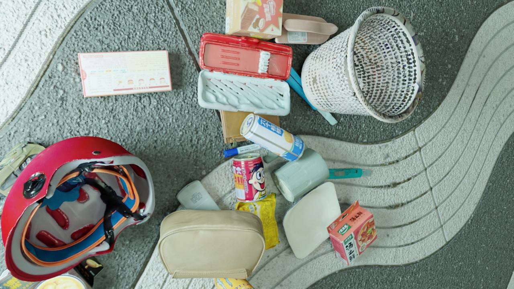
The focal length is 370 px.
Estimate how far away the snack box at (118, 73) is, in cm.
68.0
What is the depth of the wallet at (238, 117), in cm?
79.2
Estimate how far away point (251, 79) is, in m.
0.737
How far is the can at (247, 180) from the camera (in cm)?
78.8
